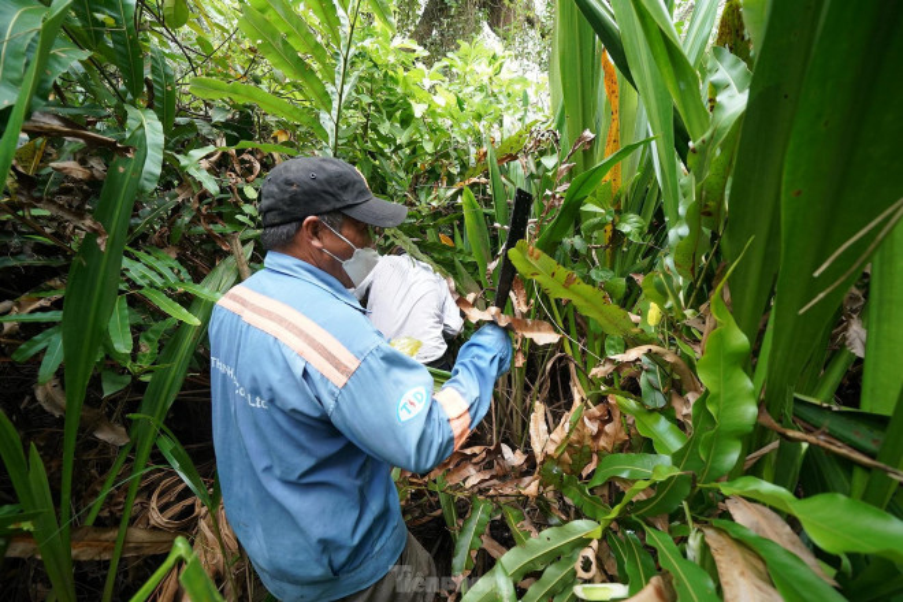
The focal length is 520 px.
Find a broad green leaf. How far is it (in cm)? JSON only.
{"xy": [96, 292], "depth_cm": 86.2}
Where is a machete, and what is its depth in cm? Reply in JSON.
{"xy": [511, 242], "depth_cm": 86.8}
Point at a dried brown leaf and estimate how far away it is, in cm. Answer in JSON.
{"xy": [100, 543], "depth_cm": 98.2}
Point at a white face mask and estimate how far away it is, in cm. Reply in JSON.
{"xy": [356, 260], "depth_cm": 105.6}
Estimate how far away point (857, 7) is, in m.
0.383
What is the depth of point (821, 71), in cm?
40.4
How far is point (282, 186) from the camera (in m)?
0.966
